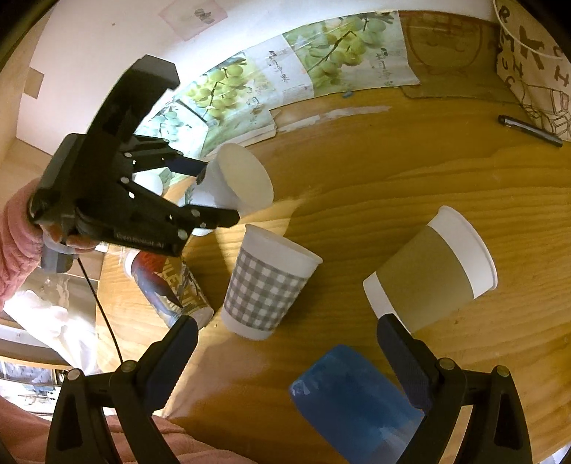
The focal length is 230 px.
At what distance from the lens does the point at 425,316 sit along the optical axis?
115mm

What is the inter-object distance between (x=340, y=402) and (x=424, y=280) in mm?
93

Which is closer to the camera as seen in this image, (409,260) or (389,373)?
(409,260)

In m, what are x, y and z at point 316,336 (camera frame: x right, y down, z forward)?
(0.028, 0.093, 0.188)

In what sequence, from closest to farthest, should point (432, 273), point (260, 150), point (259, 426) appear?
point (432, 273)
point (259, 426)
point (260, 150)

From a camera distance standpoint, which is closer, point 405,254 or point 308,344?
point 405,254

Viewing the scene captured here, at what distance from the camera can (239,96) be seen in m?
0.33

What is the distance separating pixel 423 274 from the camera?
0.380 ft

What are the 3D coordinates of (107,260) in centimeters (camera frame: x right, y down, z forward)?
(-48.3, 6.3, 47.2)

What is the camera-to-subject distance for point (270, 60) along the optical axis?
26.0 centimetres

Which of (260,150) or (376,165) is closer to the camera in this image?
(376,165)

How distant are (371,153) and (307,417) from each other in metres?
0.25

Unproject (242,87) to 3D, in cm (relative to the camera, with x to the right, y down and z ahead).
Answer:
(-6.8, -23.4, 30.8)

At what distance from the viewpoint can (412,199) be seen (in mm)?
187

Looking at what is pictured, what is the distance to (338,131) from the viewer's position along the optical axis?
25.0cm

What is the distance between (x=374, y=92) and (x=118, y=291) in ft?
1.95

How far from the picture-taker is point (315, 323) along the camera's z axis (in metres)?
0.19

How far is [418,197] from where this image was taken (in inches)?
7.27

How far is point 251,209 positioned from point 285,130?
158 millimetres

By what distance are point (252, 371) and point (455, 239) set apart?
0.22 m

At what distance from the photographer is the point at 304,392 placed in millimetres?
128

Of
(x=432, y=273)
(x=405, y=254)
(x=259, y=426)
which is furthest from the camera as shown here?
(x=259, y=426)

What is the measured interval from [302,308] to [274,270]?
69 millimetres
